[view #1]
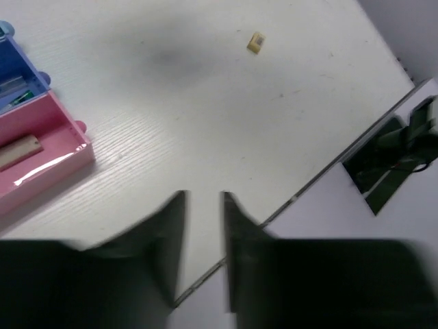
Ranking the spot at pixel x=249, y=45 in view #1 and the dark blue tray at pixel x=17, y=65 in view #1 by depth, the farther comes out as the spot at pixel x=249, y=45 in view #1.
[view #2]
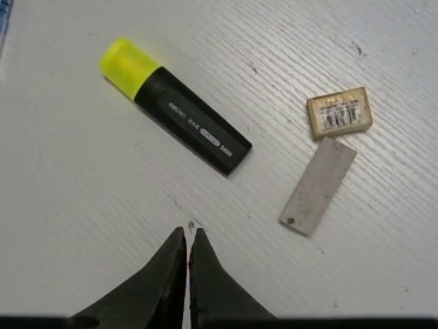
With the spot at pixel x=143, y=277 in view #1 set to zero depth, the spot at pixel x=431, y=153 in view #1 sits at 0.361 m.
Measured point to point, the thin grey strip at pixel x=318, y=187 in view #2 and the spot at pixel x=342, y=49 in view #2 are 0.084 m apart.
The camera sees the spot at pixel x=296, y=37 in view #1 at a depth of 0.531 m.
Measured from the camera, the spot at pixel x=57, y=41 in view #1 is 0.376 m away.
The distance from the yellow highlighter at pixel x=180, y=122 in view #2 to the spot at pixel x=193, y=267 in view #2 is 0.170 m.
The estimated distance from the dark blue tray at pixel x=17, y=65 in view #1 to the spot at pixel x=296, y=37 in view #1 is 0.474 m.
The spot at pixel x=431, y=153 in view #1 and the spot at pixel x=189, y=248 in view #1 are 0.409 m apart.
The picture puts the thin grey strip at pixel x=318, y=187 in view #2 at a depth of 0.259 m.
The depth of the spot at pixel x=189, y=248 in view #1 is 0.377 m.
